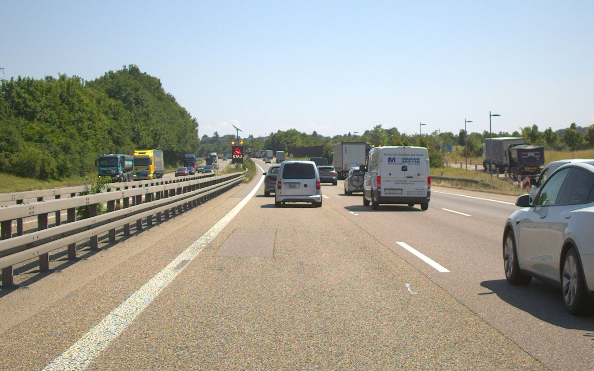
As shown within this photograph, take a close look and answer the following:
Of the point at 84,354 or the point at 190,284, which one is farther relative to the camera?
the point at 190,284

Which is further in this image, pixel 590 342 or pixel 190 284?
pixel 190 284

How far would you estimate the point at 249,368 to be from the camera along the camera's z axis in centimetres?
806

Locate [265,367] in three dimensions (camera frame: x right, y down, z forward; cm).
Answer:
(-23, 142, 815)

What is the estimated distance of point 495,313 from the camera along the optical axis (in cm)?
1128

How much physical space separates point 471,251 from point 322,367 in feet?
39.2

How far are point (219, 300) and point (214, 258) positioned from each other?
17.8 feet

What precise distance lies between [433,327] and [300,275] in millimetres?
4909

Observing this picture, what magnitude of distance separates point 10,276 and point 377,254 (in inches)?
306

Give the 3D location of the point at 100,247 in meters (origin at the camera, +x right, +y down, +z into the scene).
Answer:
(-3.52, 1.18, 19.17)

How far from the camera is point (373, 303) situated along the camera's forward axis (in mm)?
12072

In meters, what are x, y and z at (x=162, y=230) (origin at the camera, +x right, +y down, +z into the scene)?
(-3.16, 1.15, 25.25)

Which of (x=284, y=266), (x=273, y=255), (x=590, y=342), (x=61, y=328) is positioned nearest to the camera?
(x=590, y=342)

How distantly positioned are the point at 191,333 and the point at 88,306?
2.19m

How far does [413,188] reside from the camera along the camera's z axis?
119 feet

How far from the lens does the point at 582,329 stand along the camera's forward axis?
10.2m

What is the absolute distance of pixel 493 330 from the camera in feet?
33.2

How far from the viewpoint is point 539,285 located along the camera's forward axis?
12.7 metres

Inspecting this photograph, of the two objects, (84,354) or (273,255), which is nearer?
(84,354)

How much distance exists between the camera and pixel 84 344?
9105 mm

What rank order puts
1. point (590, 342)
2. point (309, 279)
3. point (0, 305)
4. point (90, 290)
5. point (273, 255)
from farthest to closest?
1. point (273, 255)
2. point (309, 279)
3. point (90, 290)
4. point (0, 305)
5. point (590, 342)

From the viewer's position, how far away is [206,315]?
1088 centimetres

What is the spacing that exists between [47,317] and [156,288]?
2.72m
